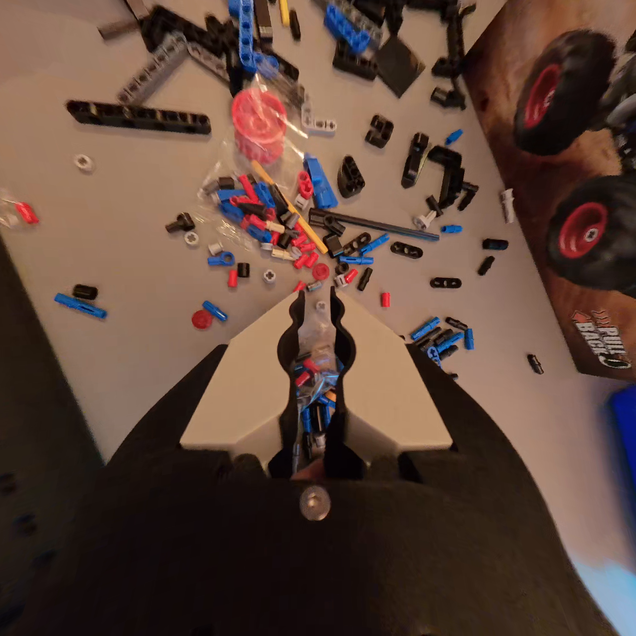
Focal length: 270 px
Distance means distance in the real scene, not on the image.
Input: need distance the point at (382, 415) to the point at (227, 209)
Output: 14.3 centimetres.
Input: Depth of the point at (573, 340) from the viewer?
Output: 21.0 centimetres.
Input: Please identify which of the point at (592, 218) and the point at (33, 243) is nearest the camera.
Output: The point at (33, 243).
